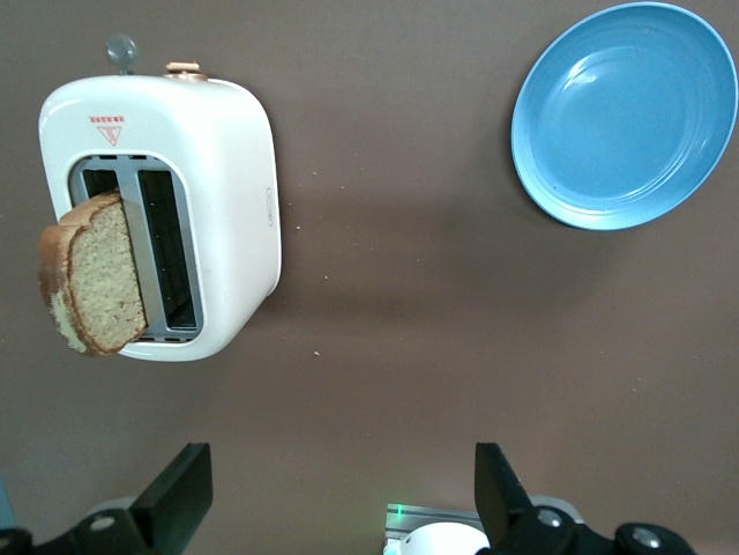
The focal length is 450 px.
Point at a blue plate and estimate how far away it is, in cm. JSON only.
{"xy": [625, 113], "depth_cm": 42.5}
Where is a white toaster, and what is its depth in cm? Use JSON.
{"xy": [219, 172], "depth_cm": 33.0}
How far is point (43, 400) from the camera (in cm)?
60.9
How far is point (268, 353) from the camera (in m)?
0.557
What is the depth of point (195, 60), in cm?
43.7
